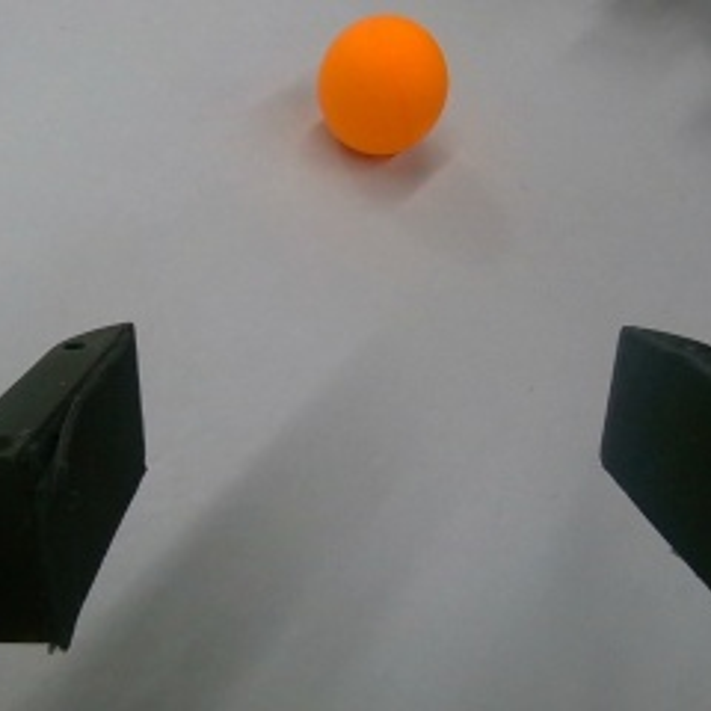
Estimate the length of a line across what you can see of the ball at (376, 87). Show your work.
True size ≈ 3.9 cm
Edges: (318, 87), (448, 87)
Size in pixels = 448 − 318 = 130 px
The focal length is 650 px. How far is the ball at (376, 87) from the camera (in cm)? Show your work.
Depth = focal length × true size ÷ size in pixels = 650 × 3.9 ÷ 130 = 19.5 cm
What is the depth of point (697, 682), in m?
0.139
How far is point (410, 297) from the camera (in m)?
0.183
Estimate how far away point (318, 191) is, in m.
0.200
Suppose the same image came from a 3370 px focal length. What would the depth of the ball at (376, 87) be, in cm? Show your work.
Depth = focal length × true size ÷ size in pixels = 3370 × 3.9 ÷ 130 = 101.1 cm
